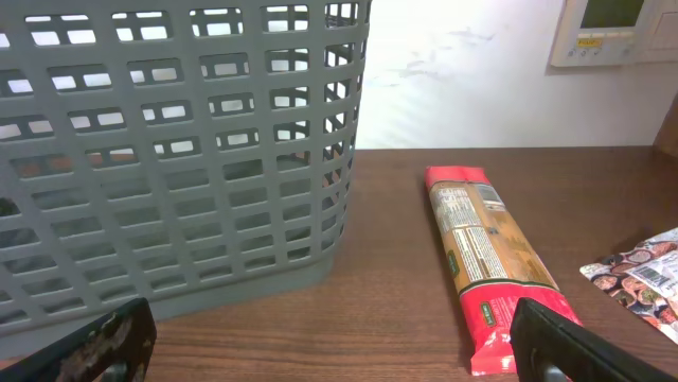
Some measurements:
Input: Right or left: which direction should I push the basket at [146, 178] to close its gap with the photo's centre line?
Output: right
Input: Should a rope on the basket at [146, 178] be pulled rightwards to centre it in the frame?
Output: yes
